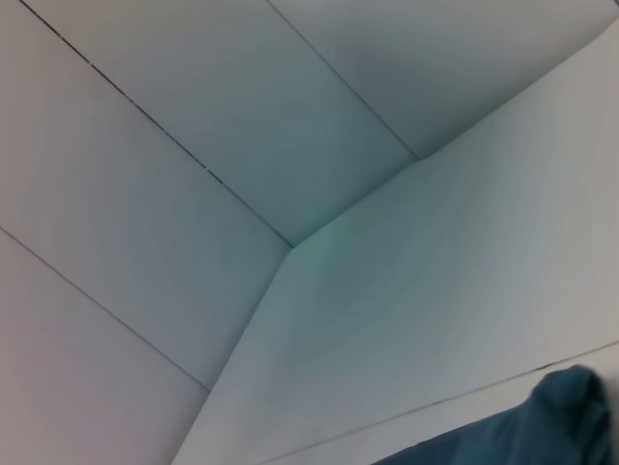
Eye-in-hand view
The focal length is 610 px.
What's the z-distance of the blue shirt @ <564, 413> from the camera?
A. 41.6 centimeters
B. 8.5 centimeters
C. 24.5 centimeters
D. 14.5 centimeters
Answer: A. 41.6 centimeters
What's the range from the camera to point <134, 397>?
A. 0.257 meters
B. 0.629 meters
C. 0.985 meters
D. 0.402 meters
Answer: C. 0.985 meters
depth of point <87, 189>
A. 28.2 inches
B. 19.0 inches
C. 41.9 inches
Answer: C. 41.9 inches
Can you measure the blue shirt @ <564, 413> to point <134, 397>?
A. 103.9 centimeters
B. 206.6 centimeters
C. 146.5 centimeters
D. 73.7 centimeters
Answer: D. 73.7 centimeters
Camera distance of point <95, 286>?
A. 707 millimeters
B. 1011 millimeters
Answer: B. 1011 millimeters
